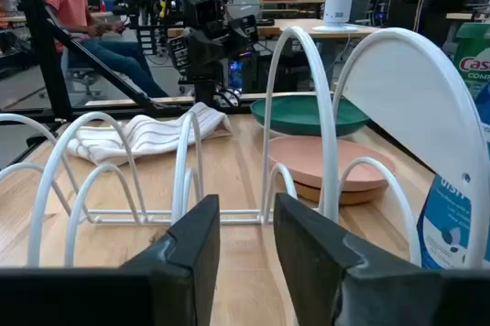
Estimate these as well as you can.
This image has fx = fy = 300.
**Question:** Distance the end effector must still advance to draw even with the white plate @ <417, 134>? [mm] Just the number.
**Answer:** 58

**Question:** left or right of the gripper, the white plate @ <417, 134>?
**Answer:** right

